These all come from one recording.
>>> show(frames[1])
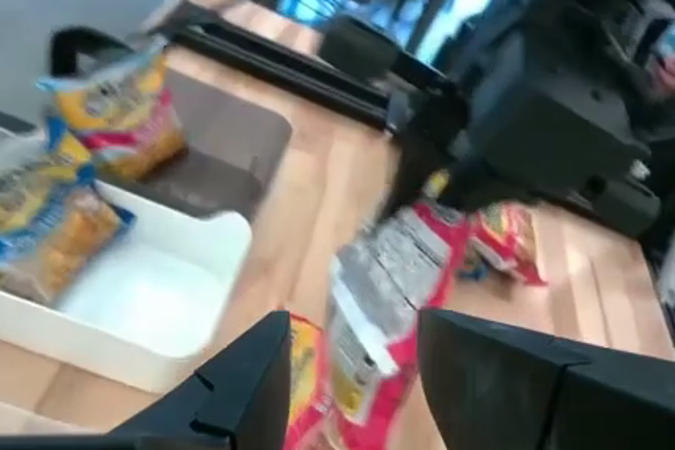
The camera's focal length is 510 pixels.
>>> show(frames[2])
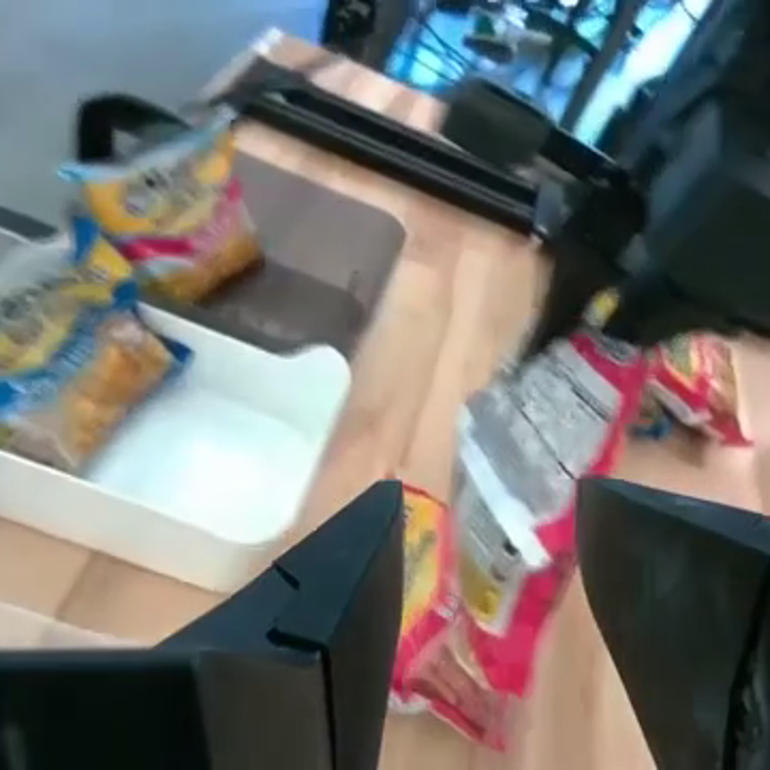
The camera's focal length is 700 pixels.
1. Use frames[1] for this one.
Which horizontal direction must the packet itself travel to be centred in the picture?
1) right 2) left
1)
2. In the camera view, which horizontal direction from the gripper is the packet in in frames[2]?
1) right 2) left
2)
